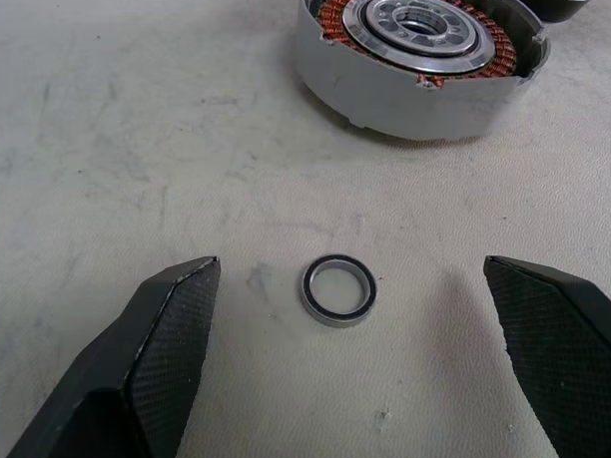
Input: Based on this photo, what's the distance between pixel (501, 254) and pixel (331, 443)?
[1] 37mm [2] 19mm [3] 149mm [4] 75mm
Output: 4
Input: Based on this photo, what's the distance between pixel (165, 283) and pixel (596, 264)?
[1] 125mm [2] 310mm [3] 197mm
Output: 1
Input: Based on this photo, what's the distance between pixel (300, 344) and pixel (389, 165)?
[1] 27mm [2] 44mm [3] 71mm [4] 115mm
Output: 3
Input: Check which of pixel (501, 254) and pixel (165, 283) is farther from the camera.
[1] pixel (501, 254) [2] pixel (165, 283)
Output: 1
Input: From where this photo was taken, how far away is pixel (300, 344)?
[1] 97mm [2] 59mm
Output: 1
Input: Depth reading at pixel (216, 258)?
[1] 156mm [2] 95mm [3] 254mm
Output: 2
